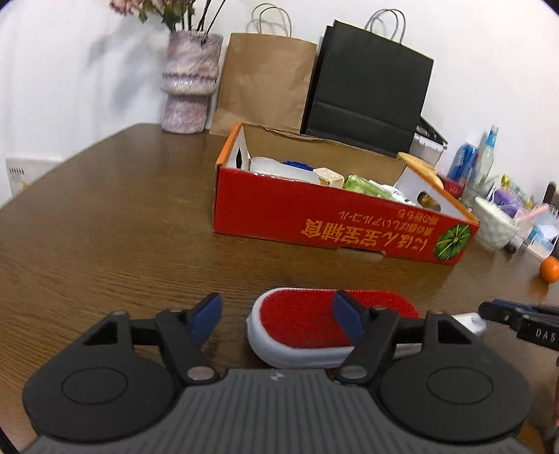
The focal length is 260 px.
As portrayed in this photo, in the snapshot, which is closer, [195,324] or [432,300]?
[195,324]

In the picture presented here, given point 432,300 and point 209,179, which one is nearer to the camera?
point 432,300

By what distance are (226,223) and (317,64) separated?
1.585 feet

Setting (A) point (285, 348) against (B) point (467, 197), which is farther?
(B) point (467, 197)

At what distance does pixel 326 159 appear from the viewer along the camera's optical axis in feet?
1.453

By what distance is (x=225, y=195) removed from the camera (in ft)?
0.758

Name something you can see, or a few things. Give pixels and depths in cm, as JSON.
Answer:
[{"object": "brush", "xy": [300, 325], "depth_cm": 14.7}]

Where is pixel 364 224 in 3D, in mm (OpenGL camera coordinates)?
(87, 10, -255)

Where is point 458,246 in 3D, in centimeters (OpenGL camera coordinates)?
(23.7, -1.7, -28.4)

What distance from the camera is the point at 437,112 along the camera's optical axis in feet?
1.947

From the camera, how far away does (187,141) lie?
49.6 cm

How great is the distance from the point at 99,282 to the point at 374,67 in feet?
1.966

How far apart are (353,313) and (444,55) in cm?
78.1

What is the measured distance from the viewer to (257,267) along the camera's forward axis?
0.756 feet

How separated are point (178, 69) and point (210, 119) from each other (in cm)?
17.3

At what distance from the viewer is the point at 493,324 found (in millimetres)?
218

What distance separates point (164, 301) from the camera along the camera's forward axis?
176 millimetres

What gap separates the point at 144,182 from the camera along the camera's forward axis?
0.317 metres
